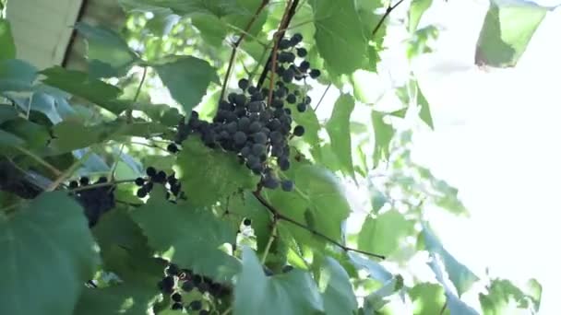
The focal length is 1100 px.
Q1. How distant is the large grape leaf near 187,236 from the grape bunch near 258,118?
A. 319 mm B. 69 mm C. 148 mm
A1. C

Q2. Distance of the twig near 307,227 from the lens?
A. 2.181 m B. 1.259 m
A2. B

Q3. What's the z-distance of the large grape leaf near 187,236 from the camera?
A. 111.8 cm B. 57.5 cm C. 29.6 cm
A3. A

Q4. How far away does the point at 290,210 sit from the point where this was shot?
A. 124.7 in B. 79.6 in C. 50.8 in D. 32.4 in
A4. C

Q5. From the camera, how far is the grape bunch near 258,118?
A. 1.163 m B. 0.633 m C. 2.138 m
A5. A

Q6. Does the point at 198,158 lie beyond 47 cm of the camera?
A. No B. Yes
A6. B

